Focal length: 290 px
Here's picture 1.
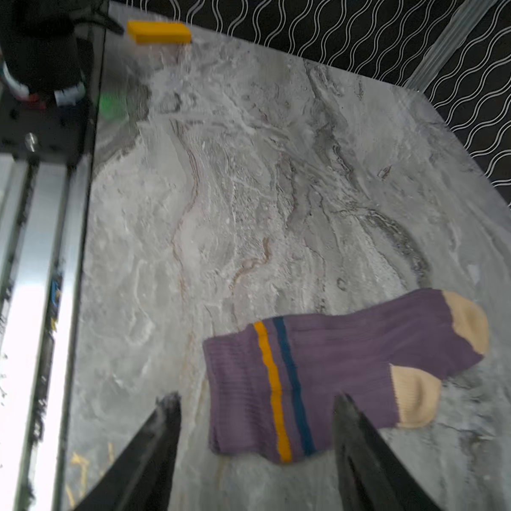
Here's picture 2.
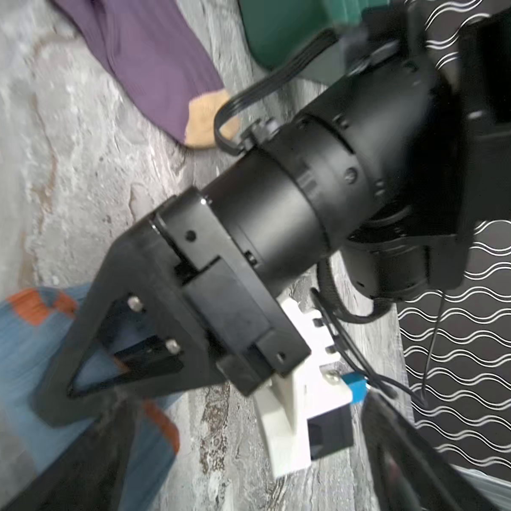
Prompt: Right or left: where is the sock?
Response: left

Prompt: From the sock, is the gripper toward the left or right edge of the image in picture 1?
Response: left

